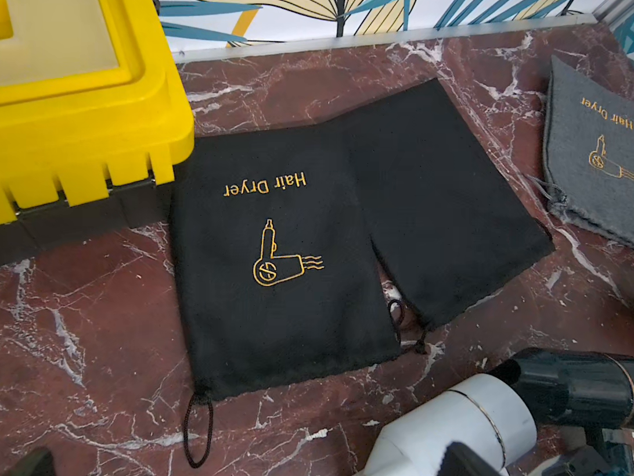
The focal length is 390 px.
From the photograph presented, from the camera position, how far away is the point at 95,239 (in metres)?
0.340

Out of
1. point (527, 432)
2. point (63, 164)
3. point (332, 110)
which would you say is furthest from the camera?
point (332, 110)

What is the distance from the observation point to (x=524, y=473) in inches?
16.52

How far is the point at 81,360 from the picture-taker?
0.997 feet

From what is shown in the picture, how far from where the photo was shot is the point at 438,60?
0.586 meters

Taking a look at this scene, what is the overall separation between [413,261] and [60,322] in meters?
0.356

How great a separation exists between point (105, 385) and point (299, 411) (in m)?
0.174

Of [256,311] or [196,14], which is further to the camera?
[196,14]

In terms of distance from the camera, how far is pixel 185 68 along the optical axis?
439mm

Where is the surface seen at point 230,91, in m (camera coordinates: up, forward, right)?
(0.162, 0.451, -0.105)

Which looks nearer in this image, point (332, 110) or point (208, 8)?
point (208, 8)

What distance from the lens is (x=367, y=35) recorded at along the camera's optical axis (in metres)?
0.580

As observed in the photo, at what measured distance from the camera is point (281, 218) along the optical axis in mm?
409

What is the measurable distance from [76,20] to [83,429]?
283mm

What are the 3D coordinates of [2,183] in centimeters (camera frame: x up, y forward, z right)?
(2.8, 18.8, -17.3)

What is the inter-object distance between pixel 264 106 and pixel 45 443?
0.382m

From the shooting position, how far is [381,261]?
44.1cm

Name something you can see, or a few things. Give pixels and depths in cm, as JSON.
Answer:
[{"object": "white hair dryer", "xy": [470, 429], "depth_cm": 32.8}]
